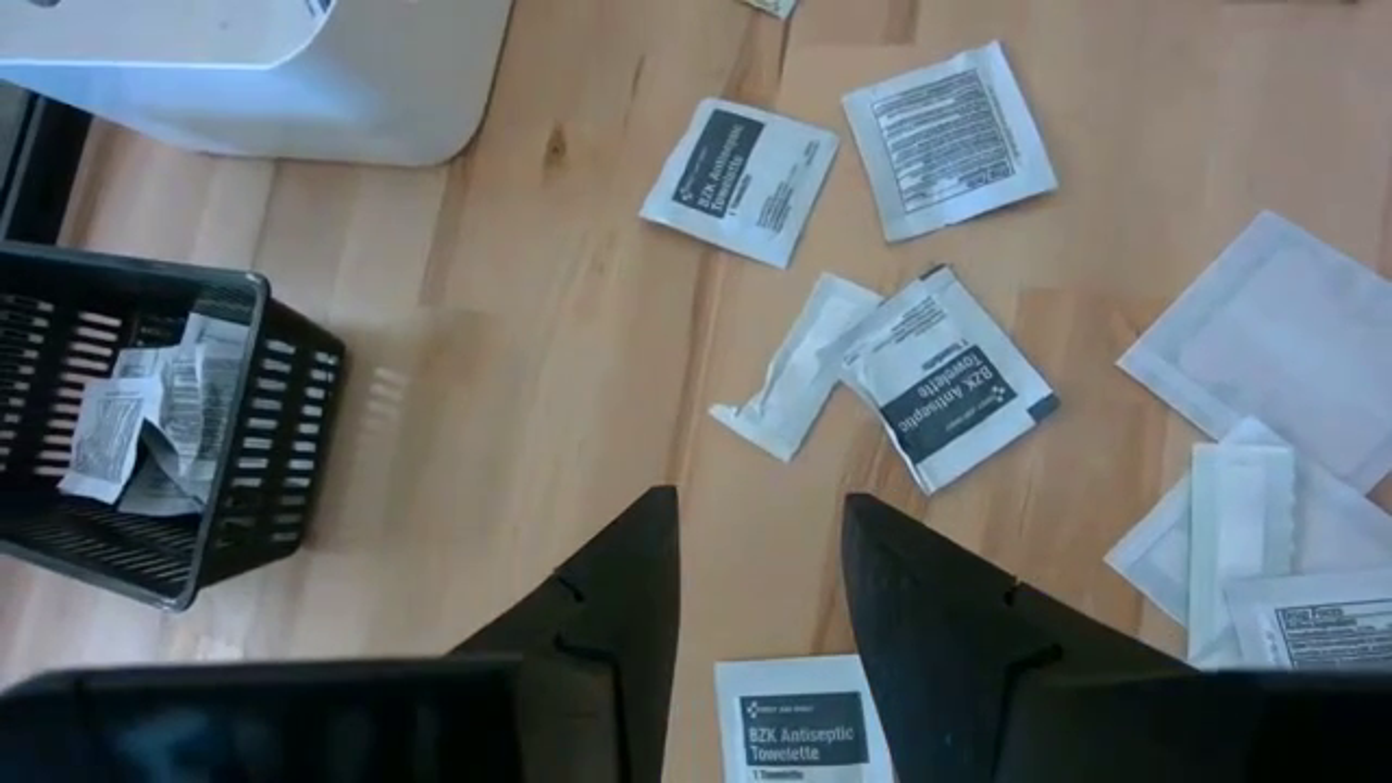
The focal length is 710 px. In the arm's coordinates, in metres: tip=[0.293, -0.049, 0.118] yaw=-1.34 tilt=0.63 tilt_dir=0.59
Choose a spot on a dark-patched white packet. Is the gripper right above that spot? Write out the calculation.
Dark-patched white packet: at (936, 366)
Spot straight below the gripper: (828, 543)
Error right in the image ≈ 0.036 m
Error up in the image ≈ 0.051 m
Image right, in the arm's axes = (cos(yaw), sin(yaw)) = (cos(-1.34), sin(-1.34)) = (0.229, -0.973)
Image up, in the arm's axes = (-sin(yaw), cos(yaw)) = (0.973, 0.229)
Move = error right × image right + error up × image up = 0.036 × (0.229, -0.973) + 0.051 × (0.973, 0.229) = (0.058, -0.023) m
Target = tip + move = (0.293, -0.049) + (0.058, -0.023) = (0.351, -0.072) m
Distance to move = √(0.058² + (-0.023)²) = 0.062 m
Lined up (within 0.02 m)? 0.062 ≥ 0.02, so no
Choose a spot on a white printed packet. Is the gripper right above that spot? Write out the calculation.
White printed packet: at (949, 142)
Spot straight below the gripper: (828, 543)
Error right in the image ≈ 0.044 m
Error up in the image ≈ 0.123 m
Image right, in the arm's axes = (cos(yaw), sin(yaw)) = (cos(-1.34), sin(-1.34)) = (0.229, -0.973)
Image up, in the arm's axes = (-sin(yaw), cos(yaw)) = (0.973, 0.229)
Move = error right × image right + error up × image up = 0.044 × (0.229, -0.973) + 0.123 × (0.973, 0.229) = (0.130, -0.015) m
Target = tip + move = (0.293, -0.049) + (0.130, -0.015) = (0.423, -0.064) m
Distance to move = √(0.130² + (-0.015)²) = 0.131 m
Lined up (within 0.02 m)? 0.131 ≥ 0.02, so no
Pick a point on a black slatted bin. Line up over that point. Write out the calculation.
Black slatted bin: at (90, 305)
Spot straight below the gripper: (828, 543)
Error right in the image ≈ -0.312 m
Error up in the image ≈ 0.103 m
Image right, in the arm's axes = (cos(yaw), sin(yaw)) = (cos(-1.34), sin(-1.34)) = (0.229, -0.973)
Image up, in the arm's axes = (-sin(yaw), cos(yaw)) = (0.973, 0.229)
Move = error right × image right + error up × image up = -0.312 × (0.229, -0.973) + 0.103 × (0.973, 0.229) = (0.029, 0.327) m
Target = tip + move = (0.293, -0.049) + (0.029, 0.327) = (0.322, 0.278) m
Distance to move = √(0.029² + 0.327²) = 0.328 m
Already lined up (within 0.02 m)? 0.328 ≥ 0.02, so no
